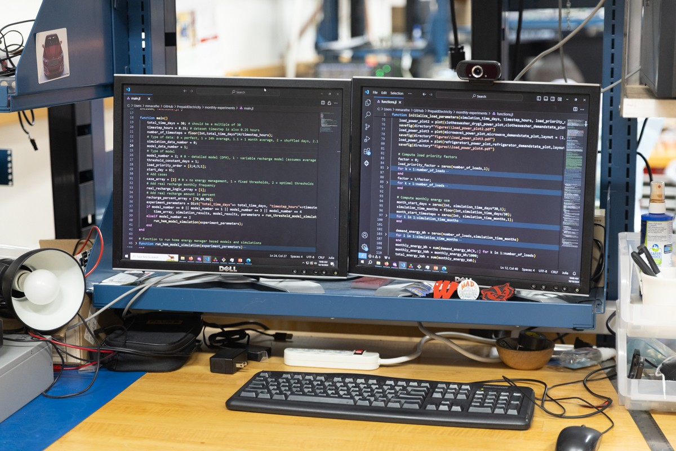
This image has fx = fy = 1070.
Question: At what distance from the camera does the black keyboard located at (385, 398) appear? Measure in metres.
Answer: ~1.64 m.

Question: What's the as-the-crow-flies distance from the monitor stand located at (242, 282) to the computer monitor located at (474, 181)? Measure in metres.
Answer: ~0.44 m.

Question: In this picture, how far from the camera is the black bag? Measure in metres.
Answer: ~1.79 m.

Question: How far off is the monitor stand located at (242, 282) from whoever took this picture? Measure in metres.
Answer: ~1.86 m.

